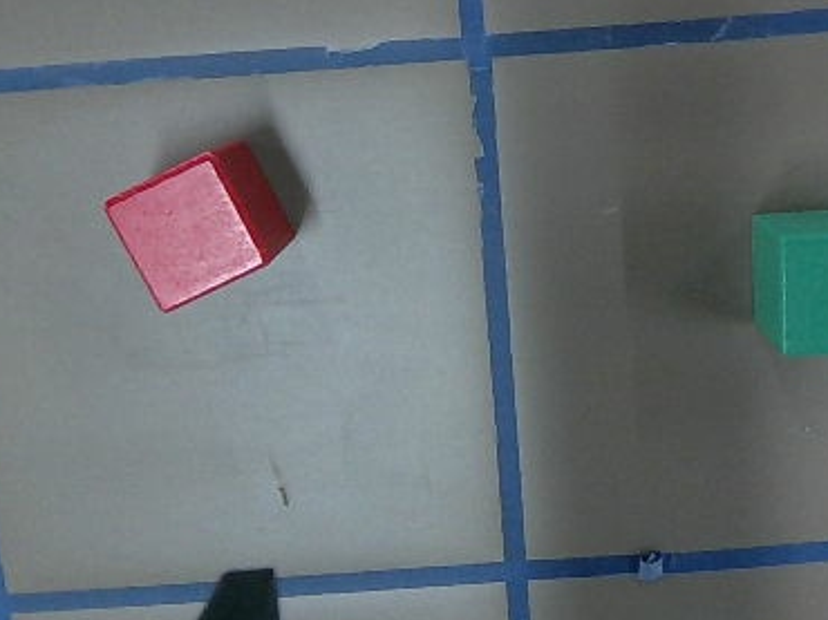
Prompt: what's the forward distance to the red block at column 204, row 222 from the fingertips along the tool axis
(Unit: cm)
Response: 24.3

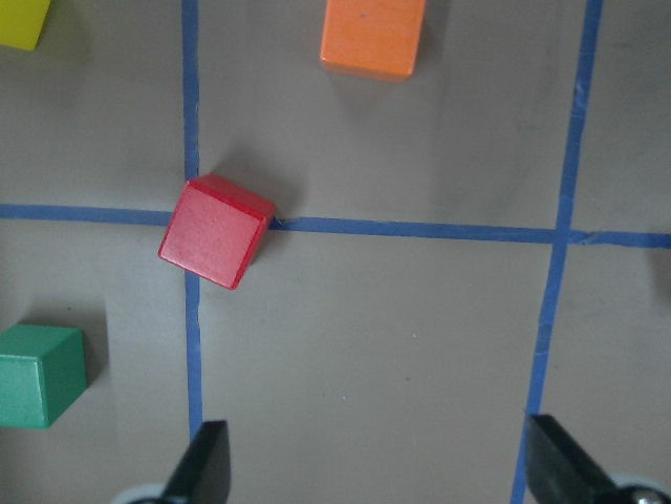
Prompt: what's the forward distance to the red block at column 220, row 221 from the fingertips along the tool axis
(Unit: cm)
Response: 12.2

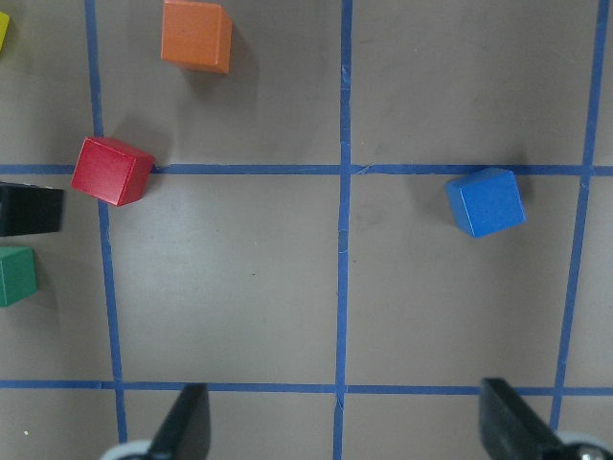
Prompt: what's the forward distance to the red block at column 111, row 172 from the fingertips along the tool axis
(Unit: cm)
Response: 25.0

